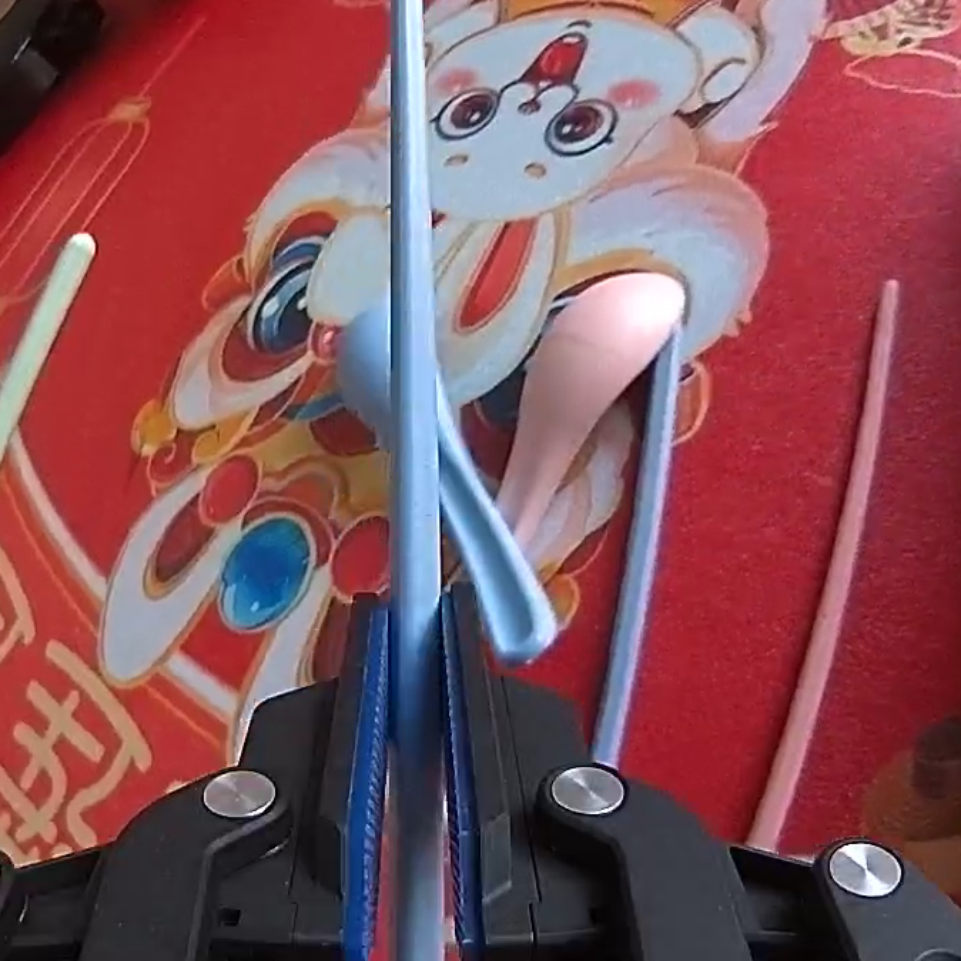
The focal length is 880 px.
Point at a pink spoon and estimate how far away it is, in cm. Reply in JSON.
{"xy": [610, 332], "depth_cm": 23.7}
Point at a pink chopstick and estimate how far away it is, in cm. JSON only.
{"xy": [784, 776], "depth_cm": 17.1}
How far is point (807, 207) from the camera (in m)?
0.244
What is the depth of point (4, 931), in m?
0.060
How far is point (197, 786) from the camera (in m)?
0.078
